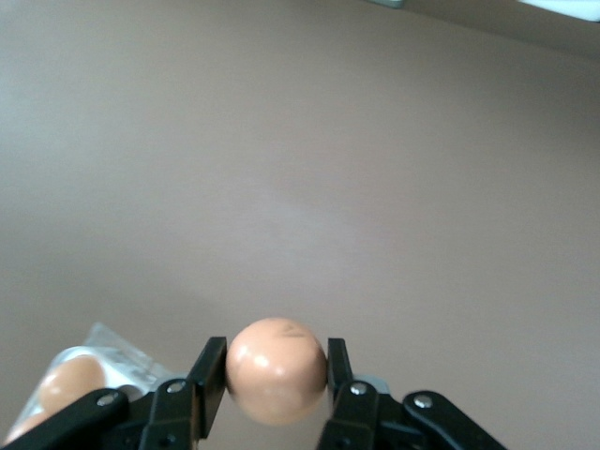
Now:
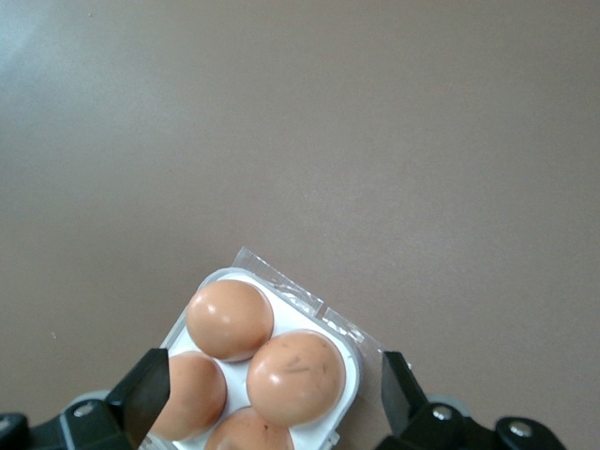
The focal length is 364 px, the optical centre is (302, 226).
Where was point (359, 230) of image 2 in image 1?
[177, 306]
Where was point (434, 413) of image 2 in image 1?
on the gripper
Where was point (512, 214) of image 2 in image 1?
[269, 290]
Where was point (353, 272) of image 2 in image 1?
[173, 336]
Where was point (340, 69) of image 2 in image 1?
[167, 183]
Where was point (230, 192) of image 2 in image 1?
[89, 282]
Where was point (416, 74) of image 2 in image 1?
[216, 189]
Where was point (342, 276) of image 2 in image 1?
[165, 340]
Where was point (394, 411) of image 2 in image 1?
on the gripper
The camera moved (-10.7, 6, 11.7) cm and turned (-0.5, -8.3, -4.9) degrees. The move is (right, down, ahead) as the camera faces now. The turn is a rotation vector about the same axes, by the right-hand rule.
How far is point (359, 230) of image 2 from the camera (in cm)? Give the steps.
Match in image 1: (177, 306)
Lens distortion: small
Corrected for the turn = (177, 306) rotated by (0.5, 8.3, 4.9) degrees = (228, 291)
Parallax in x = 228 - 359 = -131 px
Pixels from centre = 228 - 302 = -74 px
Depth = (focal length · move right - pixels from centre · move ahead) / parallax = (364 · (-10.7) - (-74) · 11.7) / (-131) = (-3894.8 - (-865.8)) / (-131) = -3029 / (-131) = 23.1 cm
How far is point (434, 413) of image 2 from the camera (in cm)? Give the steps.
Match in image 1: it moves with the camera, so can't triangulate
Depth ≈ 10.3 cm
